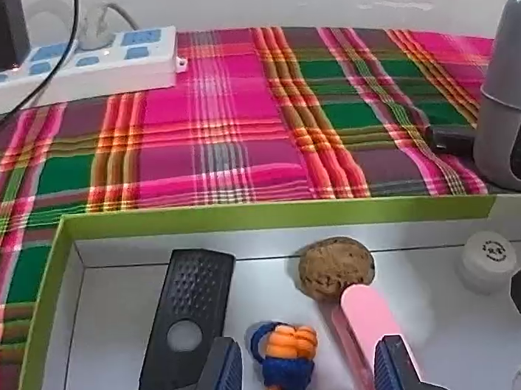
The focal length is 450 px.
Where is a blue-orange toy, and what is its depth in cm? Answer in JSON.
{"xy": [284, 349], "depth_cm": 16.0}
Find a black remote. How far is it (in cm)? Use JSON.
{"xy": [190, 312], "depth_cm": 16.2}
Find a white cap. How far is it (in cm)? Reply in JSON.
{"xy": [489, 256], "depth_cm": 20.0}
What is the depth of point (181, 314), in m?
0.162
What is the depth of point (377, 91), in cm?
34.5
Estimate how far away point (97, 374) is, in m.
0.163
